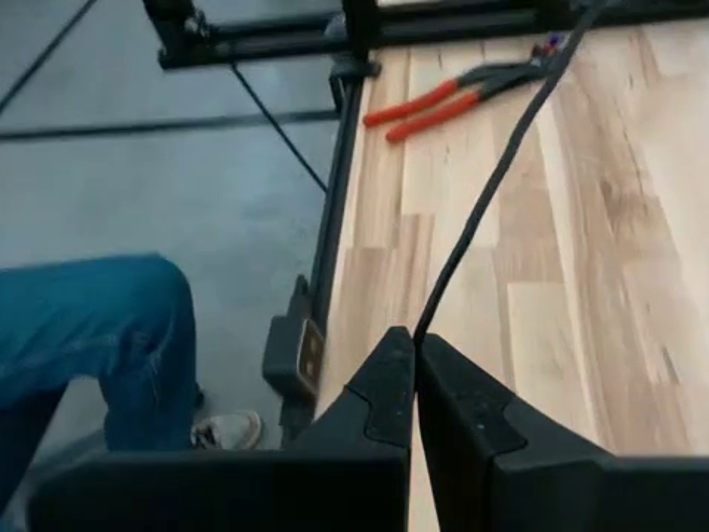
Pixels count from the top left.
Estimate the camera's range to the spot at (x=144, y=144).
~184.5 cm
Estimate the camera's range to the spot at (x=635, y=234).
~37.5 cm
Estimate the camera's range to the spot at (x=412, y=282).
~38.7 cm
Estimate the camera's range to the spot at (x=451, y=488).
~7.5 cm
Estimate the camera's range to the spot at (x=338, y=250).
~42.1 cm
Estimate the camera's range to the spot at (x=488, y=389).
~7.5 cm
